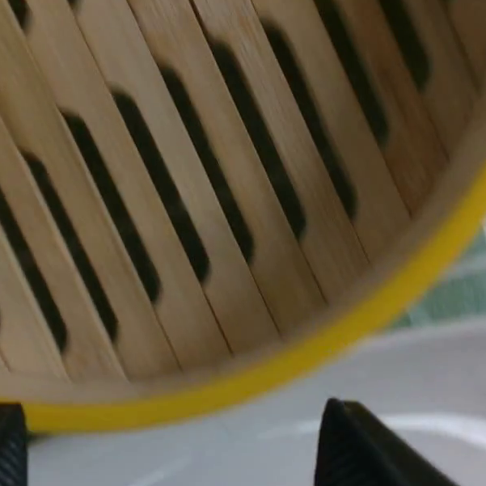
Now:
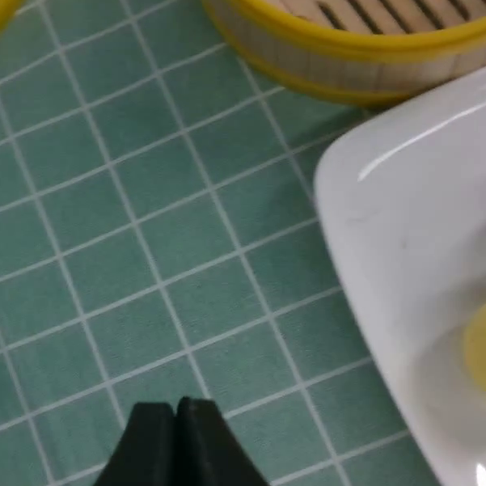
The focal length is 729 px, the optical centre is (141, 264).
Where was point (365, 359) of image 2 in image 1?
out of view
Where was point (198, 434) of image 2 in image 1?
on the gripper
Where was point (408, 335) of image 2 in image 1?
out of view
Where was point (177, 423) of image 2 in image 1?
on the gripper
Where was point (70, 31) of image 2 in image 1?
out of view
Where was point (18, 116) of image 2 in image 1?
out of view
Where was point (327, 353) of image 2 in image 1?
out of view
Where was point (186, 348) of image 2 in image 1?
out of view
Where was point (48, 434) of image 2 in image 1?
out of view
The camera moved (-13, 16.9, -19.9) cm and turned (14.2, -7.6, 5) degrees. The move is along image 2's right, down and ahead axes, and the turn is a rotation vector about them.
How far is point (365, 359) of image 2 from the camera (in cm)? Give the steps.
Match in image 1: out of view, so can't triangulate
Depth ≈ 38.0 cm
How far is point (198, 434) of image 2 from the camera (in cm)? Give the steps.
Match in image 1: it moves with the camera, so can't triangulate
Depth ≈ 10.1 cm
